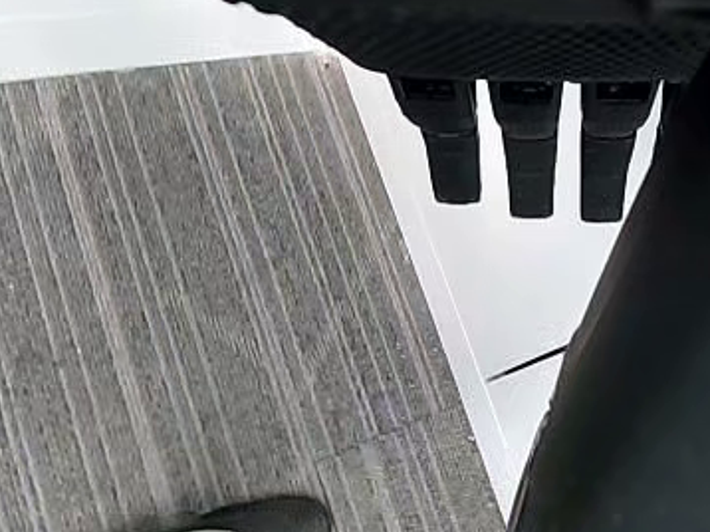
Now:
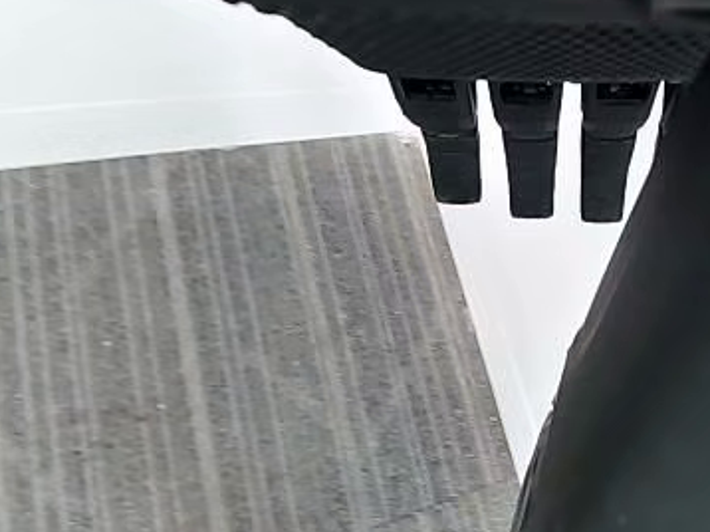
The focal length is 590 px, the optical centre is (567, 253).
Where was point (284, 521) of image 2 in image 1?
[222, 459]
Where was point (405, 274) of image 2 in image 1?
[335, 205]
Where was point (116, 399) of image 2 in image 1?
[27, 345]
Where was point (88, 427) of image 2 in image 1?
[1, 374]
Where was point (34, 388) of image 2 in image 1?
out of view
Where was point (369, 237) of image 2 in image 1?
[293, 166]
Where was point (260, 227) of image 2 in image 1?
[170, 158]
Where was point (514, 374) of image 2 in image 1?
[452, 305]
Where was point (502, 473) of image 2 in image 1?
[446, 401]
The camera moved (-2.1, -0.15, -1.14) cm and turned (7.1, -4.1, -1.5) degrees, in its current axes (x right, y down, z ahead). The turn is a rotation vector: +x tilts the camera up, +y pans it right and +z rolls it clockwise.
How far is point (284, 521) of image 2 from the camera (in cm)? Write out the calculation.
Match in image 1: (222, 459)
Lens distortion: small
Corrected for the turn = (222, 459) rotated by (-7.1, 4.1, 1.5) degrees = (255, 526)
Parallax in x = 255 - 284 = -29 px
Pixels from centre = 255 - 567 = -312 px
Depth = (focal length × move right - pixels from centre × move ahead) / parallax = (590 × (-2.1) - (-312) × (-1.14)) / (-29) = (-1239 - 355.68) / (-29) = -1594.68 / (-29) = 55.0 cm
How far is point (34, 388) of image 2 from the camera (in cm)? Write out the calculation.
Match in image 1: out of view, so can't triangulate
Depth ≈ 52.5 cm
